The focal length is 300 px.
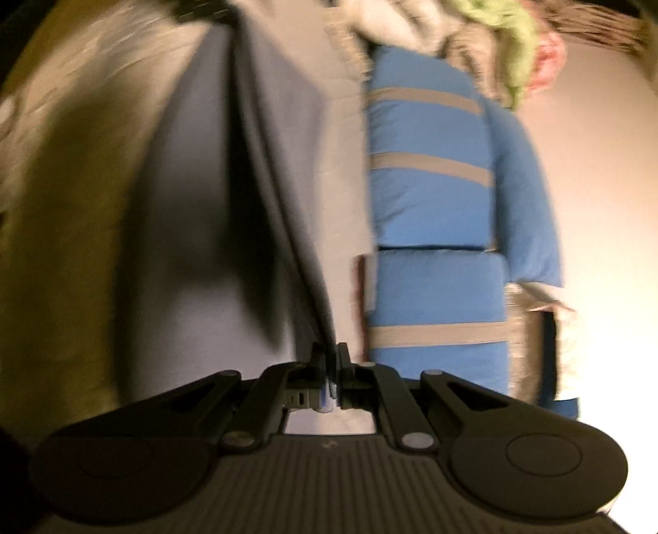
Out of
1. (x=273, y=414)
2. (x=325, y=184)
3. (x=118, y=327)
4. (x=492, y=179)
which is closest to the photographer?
(x=273, y=414)

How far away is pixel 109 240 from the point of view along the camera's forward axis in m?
0.126

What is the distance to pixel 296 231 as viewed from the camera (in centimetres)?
15.1

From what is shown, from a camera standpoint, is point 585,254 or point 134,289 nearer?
point 134,289

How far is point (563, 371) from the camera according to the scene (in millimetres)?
544

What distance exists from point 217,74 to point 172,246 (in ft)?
0.446

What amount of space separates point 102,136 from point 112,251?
67 millimetres

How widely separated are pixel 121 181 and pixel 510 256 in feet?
2.651

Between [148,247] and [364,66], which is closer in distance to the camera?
[148,247]

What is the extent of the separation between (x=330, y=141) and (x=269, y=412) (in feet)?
1.447

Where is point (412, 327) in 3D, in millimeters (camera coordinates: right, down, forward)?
(172, 100, 584)

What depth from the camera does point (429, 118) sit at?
25.35 inches

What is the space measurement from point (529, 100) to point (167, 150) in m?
1.390

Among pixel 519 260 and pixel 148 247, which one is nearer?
pixel 148 247

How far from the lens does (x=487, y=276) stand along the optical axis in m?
0.609

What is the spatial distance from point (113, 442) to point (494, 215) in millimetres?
874

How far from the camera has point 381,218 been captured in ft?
2.086

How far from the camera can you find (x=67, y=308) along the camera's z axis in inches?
4.16

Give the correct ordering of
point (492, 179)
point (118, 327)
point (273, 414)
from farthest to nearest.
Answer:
point (492, 179) > point (118, 327) > point (273, 414)

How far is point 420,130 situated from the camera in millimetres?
643

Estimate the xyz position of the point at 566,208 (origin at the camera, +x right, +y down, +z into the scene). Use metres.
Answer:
(0.866, -0.250, 0.823)

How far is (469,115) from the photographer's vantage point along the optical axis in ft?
2.140

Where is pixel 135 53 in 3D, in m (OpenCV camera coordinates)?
(-0.126, -0.149, 0.130)
